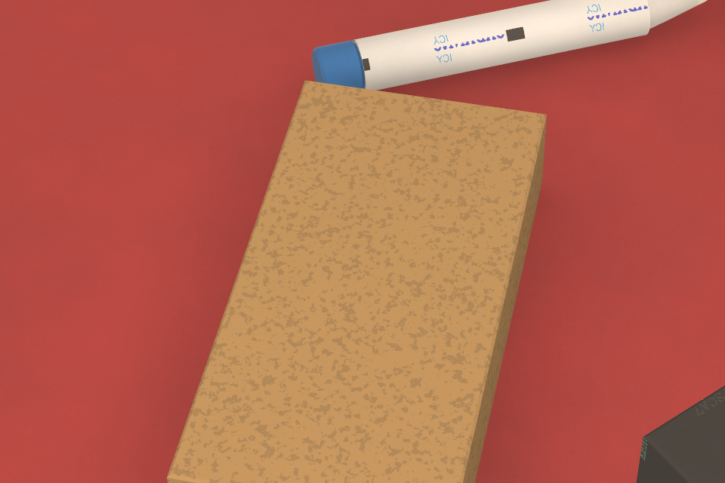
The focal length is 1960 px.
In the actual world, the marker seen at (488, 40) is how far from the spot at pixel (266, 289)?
about 13 centimeters
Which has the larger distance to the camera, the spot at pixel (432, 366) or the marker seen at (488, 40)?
the marker seen at (488, 40)
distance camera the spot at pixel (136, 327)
about 56 centimeters
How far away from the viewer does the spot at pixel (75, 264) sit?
about 58 centimeters
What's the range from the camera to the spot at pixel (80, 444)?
about 54 centimeters
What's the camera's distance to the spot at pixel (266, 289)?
about 53 centimeters
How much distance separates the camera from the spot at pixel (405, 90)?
about 63 centimeters
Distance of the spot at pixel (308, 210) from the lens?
about 55 centimeters
